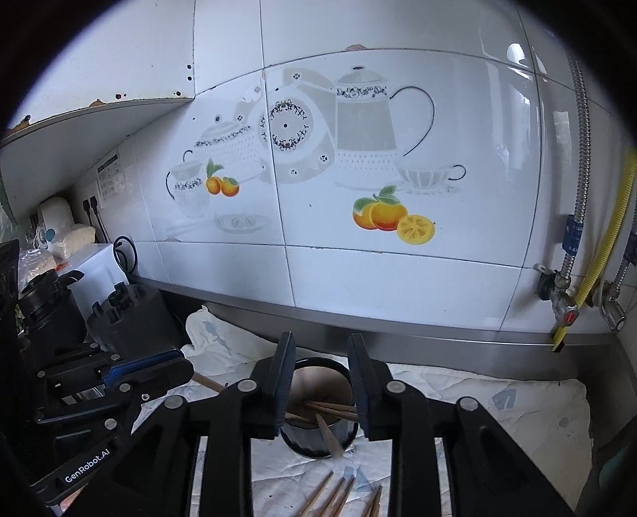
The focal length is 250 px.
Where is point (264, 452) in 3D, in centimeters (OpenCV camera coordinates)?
(-7.8, 25.3, 27.4)

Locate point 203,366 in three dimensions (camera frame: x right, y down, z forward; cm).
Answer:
(-22.9, 18.0, 42.0)

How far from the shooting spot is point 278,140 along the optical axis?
0.27m

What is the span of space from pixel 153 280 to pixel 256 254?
36.4 centimetres

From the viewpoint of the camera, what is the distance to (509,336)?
27.2 centimetres

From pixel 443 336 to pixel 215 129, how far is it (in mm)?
431

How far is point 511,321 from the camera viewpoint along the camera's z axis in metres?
0.27

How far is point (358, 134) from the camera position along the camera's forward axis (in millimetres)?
233

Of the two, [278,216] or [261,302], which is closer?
[278,216]

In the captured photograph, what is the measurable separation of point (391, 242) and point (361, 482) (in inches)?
12.42

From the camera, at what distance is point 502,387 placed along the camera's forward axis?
10.70 inches

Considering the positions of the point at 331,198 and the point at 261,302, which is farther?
the point at 261,302

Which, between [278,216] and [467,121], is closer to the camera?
[467,121]

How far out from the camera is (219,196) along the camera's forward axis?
1.094ft

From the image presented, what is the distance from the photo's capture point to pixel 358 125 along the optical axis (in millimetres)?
228

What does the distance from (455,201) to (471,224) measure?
0.03 m

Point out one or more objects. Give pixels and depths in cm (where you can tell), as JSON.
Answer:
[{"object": "white box", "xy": [95, 271]}, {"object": "thin brown chopstick", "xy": [212, 383]}, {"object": "white quilted cloth", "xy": [536, 419]}, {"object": "dark round cup", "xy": [306, 442], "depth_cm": 24.4}]

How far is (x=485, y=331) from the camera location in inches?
11.47
